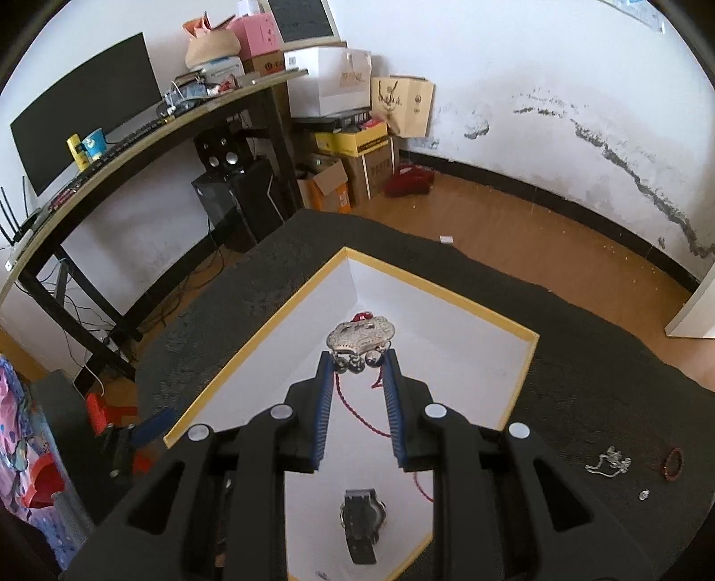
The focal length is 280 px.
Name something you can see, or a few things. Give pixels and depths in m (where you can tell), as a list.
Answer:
- silver chain (610, 463)
- yellow-rimmed white box (527, 351): 0.224 m
- red bracelet (673, 465)
- silver pendant (361, 335): 0.133 m
- black watch (362, 519): 0.198 m

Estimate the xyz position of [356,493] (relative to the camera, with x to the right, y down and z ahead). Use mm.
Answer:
(-2, 191, 211)

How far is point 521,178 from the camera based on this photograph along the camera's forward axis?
1.205 meters

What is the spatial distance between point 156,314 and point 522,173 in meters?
2.034

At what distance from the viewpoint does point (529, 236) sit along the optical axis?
110.2cm

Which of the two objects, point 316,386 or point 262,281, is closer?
point 316,386

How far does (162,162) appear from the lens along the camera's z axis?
2.871 ft

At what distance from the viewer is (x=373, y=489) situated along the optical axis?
23.3 centimetres

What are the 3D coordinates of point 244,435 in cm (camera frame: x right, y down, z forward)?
(-3.4, 4.2, 6.8)

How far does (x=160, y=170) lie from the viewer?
0.887 meters

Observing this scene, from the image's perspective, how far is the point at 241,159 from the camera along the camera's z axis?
2.949 feet

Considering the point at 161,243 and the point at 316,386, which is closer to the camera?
the point at 316,386

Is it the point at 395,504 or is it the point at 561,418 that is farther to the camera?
the point at 561,418

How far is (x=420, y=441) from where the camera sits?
71 millimetres

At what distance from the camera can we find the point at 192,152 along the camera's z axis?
96.4 centimetres

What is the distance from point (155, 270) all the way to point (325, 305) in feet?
3.990

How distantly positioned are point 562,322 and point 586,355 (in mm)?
68

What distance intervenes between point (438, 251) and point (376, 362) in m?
0.382
